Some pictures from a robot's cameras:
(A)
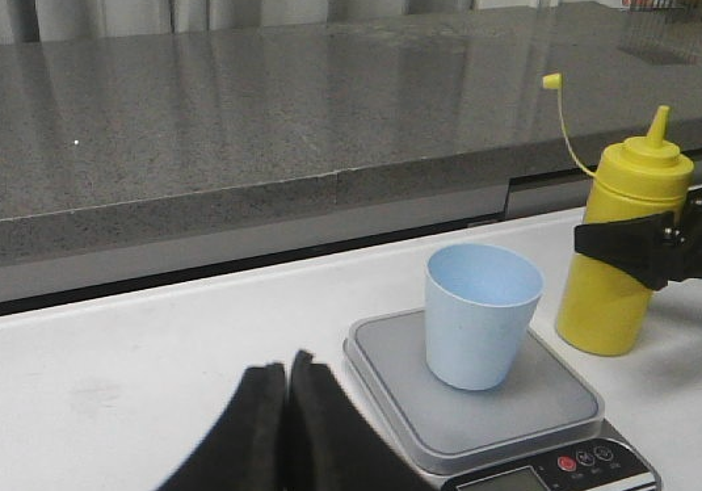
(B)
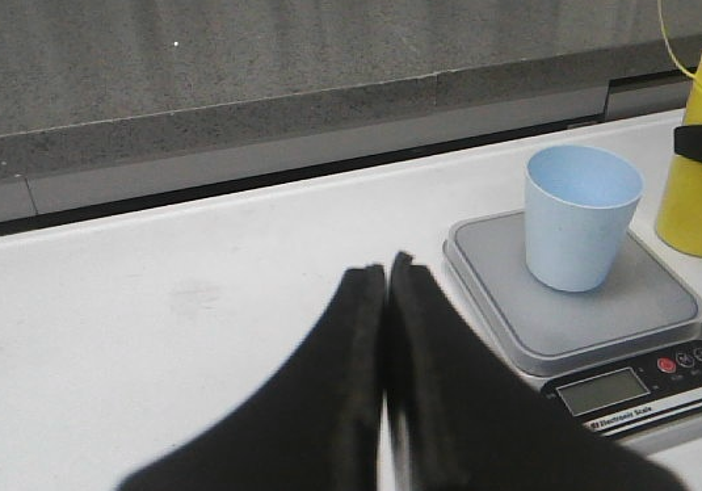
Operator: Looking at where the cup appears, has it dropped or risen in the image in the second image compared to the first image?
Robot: risen
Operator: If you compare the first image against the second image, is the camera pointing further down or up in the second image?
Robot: down
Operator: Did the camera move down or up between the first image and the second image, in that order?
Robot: down
